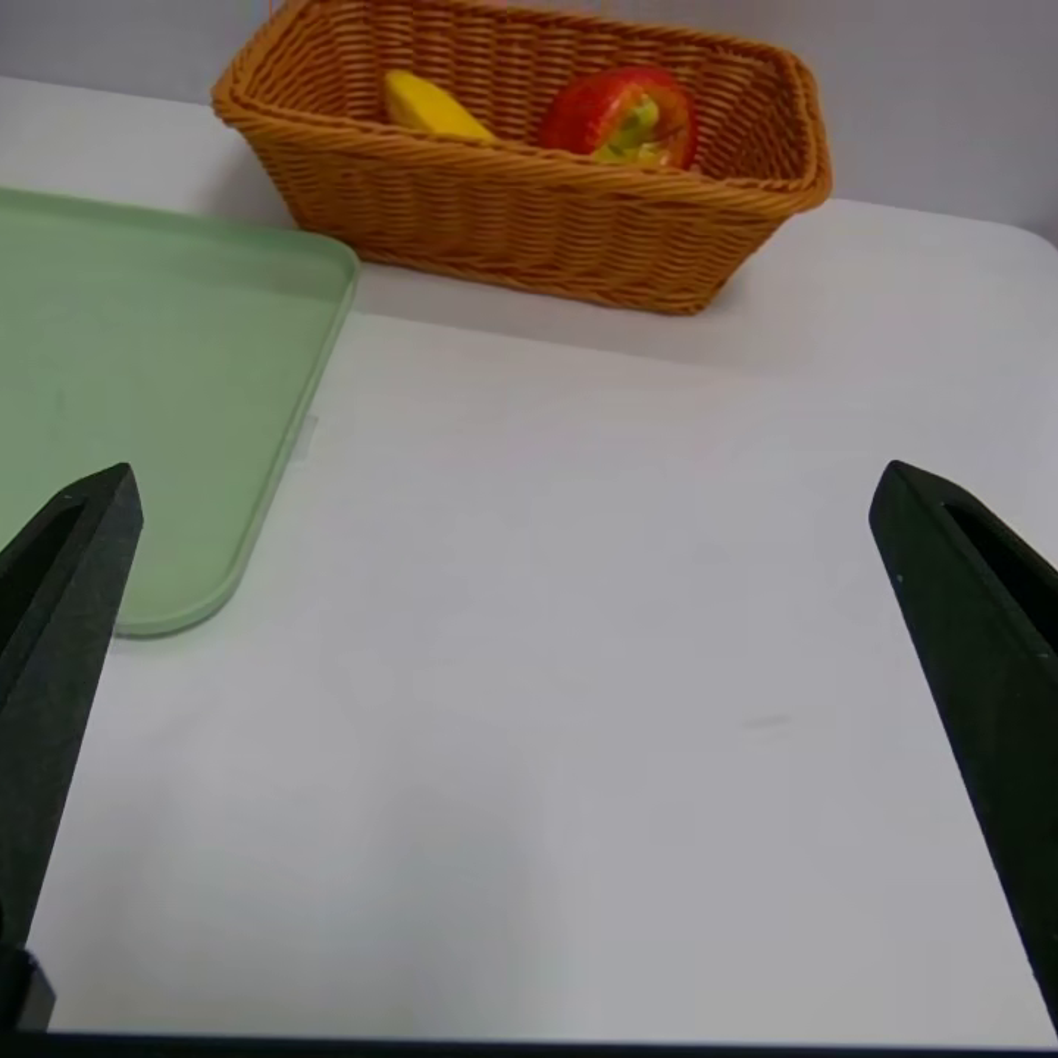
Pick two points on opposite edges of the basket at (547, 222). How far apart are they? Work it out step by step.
Actual span ~ 28.1 cm
Opposite edges: (214, 105), (829, 192)
Span in the image = sqrt((829 - 214)**2 + (192 - 105)**2) = 621 px
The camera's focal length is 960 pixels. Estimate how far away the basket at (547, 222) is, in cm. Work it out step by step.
Distance from the camera = focal length * actual span / span in the image = 960 * 28.1 / 621 = 43.4 cm
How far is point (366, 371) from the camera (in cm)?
45.5
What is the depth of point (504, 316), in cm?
49.3
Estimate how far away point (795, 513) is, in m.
0.407
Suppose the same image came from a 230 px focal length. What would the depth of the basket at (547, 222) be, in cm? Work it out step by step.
Distance from the camera = focal length * actual span / span in the image = 230 * 28.1 / 621 = 10.4 cm
